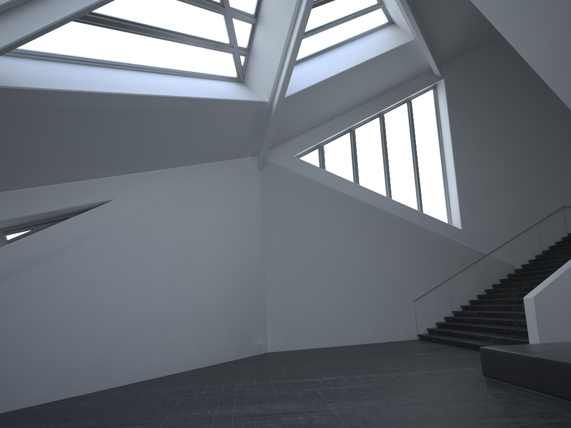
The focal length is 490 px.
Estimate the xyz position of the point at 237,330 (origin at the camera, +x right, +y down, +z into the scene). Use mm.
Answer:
(-1282, 3142, 13301)

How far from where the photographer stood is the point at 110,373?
928 cm

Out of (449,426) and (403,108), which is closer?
(449,426)

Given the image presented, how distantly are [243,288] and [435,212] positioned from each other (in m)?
8.41

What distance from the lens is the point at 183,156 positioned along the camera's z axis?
39.4ft

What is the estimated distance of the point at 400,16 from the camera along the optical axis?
15.5m

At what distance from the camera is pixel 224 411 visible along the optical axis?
6.71 m

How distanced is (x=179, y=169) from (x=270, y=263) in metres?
4.50

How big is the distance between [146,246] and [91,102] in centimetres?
336

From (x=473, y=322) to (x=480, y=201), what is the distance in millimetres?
5451

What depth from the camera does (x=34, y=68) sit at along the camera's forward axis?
7.98 m

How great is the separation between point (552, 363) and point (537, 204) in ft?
50.0

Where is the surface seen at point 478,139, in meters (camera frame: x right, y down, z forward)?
(7.42, -2.88, 18.99)

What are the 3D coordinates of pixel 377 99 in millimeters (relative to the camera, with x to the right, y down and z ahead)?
(3298, -4095, 17672)

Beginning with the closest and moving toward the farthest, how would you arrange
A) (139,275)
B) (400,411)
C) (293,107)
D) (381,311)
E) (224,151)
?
(400,411) → (139,275) → (224,151) → (293,107) → (381,311)

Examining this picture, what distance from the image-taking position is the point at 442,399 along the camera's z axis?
6.69m

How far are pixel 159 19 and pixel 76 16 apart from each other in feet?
11.6

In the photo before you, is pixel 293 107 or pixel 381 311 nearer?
pixel 293 107

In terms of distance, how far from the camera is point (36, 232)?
8969 mm

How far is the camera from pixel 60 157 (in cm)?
875

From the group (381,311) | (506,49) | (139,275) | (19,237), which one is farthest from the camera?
(506,49)

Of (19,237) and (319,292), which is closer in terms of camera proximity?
(19,237)

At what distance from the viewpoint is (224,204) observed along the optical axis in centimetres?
1350
